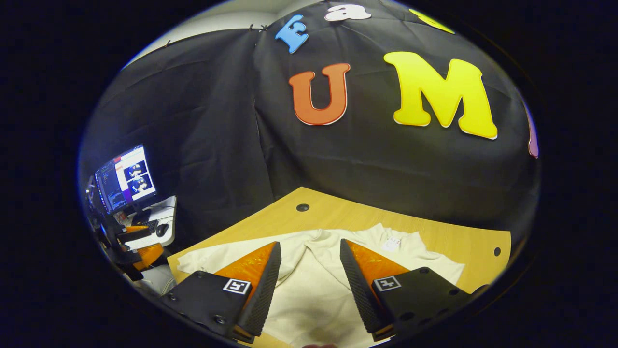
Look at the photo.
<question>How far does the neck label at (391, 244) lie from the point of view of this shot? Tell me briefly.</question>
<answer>In camera coordinates, the neck label at (391, 244) has a depth of 14.6 inches.</answer>
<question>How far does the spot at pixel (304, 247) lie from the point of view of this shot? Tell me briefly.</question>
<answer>In camera coordinates, the spot at pixel (304, 247) has a depth of 16.0 inches.</answer>
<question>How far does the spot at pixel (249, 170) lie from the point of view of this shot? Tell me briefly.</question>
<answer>In camera coordinates, the spot at pixel (249, 170) has a depth of 36.4 inches.</answer>
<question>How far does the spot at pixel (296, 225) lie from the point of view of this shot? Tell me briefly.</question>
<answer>In camera coordinates, the spot at pixel (296, 225) has a depth of 21.0 inches.</answer>
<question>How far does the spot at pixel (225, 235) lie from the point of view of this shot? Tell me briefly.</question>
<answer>In camera coordinates, the spot at pixel (225, 235) has a depth of 19.1 inches.</answer>
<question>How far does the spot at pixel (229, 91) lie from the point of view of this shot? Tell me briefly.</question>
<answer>In camera coordinates, the spot at pixel (229, 91) has a depth of 27.7 inches.</answer>
